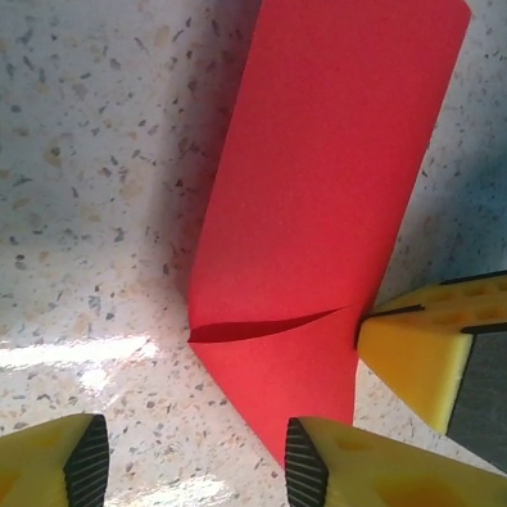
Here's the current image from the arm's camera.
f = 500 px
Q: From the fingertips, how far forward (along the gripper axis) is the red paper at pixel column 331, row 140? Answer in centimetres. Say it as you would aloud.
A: eight centimetres
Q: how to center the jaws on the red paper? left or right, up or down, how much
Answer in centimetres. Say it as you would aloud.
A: right: four centimetres; up: four centimetres
